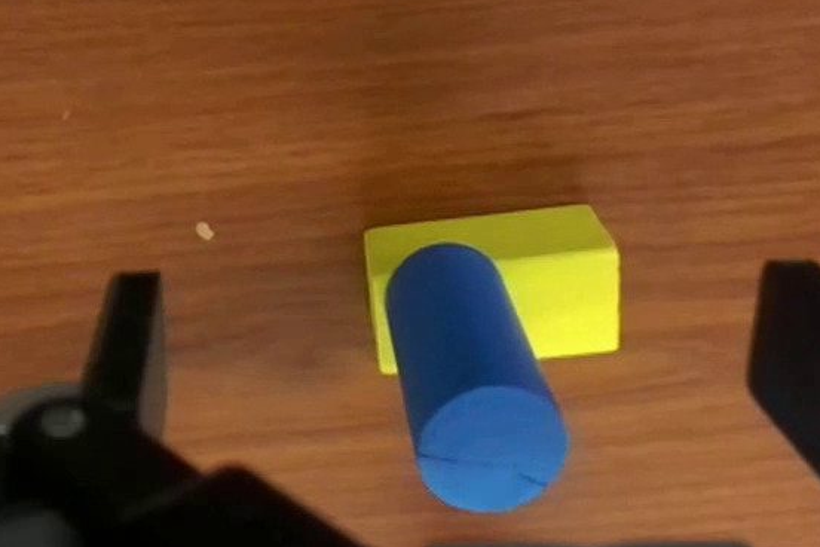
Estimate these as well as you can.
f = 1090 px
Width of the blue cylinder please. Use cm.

2.5 cm

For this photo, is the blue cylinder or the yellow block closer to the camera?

The blue cylinder

